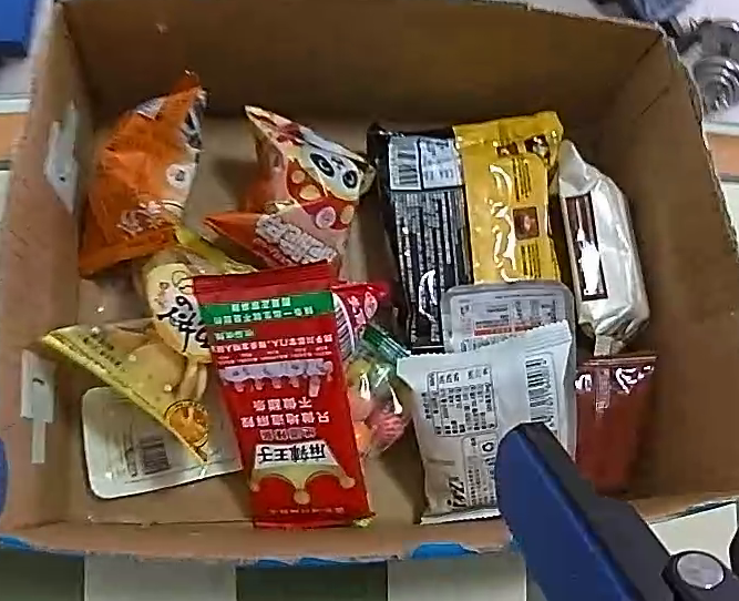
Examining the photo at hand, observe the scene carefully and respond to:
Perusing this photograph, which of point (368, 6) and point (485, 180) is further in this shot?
point (485, 180)

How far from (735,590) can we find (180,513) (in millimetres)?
283

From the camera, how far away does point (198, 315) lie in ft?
0.946

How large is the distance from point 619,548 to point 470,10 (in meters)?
0.281

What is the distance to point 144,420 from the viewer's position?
31.0cm

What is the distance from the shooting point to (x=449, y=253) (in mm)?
341

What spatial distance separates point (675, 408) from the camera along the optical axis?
1.086ft

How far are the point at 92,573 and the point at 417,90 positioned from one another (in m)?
0.308

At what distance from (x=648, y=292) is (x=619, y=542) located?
30.1 cm

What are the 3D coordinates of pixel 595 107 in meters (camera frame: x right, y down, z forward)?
(0.142, -0.113, 0.389)

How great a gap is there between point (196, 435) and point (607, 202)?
23.4 cm

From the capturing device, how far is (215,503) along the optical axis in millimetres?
316

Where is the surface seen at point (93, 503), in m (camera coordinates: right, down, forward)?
(-0.131, 0.103, 0.304)

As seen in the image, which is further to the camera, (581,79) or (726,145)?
(726,145)

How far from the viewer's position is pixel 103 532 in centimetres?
26.6

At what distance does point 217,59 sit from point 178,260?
0.106m

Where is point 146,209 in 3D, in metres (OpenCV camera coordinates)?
(-0.101, -0.041, 0.296)

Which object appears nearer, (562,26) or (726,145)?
(562,26)

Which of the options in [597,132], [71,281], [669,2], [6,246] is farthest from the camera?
[669,2]

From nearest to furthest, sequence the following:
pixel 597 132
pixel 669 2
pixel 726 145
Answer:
pixel 597 132, pixel 726 145, pixel 669 2

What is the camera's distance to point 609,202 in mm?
342

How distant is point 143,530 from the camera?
0.277 meters

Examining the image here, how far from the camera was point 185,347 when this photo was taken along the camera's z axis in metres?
0.277
